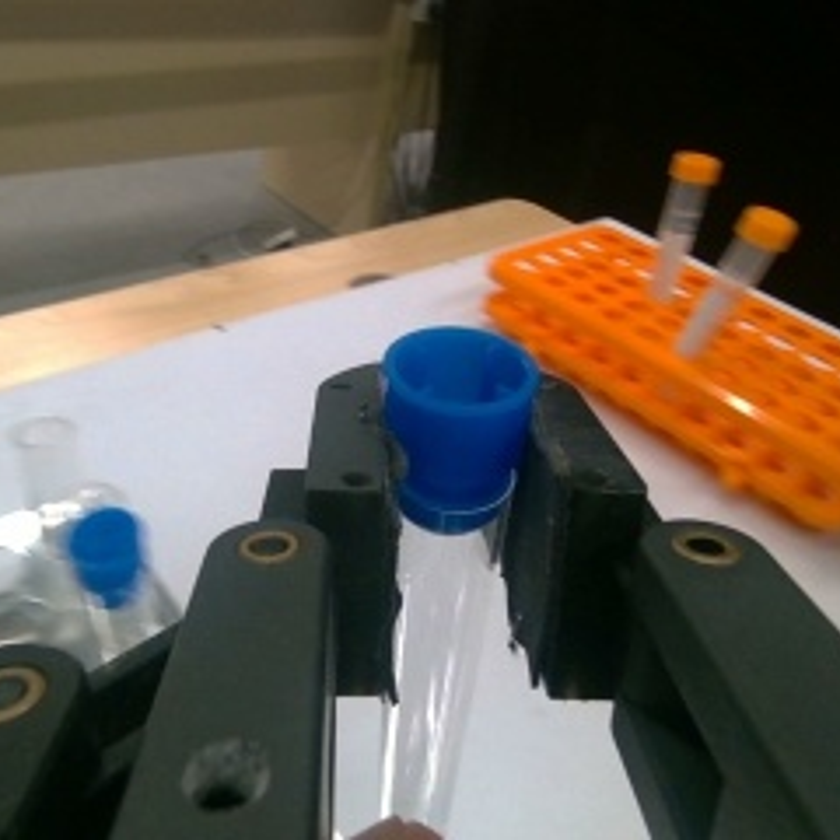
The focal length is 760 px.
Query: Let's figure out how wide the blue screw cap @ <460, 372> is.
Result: The blue screw cap @ <460, 372> has a width of 0.017m.
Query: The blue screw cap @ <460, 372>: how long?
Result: The true length of the blue screw cap @ <460, 372>, not its pixel size, is 0.027m.
